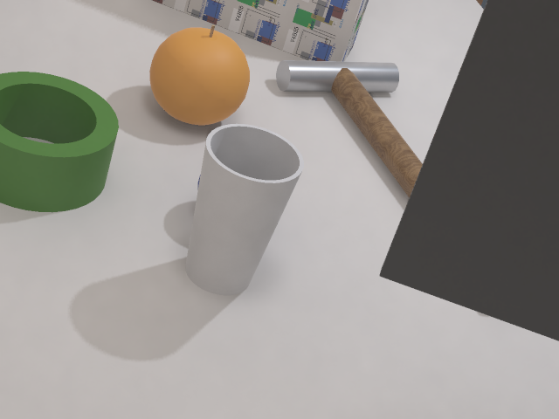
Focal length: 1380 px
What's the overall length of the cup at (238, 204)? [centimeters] 12
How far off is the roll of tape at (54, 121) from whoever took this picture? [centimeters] 103
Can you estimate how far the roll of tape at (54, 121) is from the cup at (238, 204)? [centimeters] 21
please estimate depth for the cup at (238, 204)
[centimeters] 90
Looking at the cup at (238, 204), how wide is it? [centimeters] 6
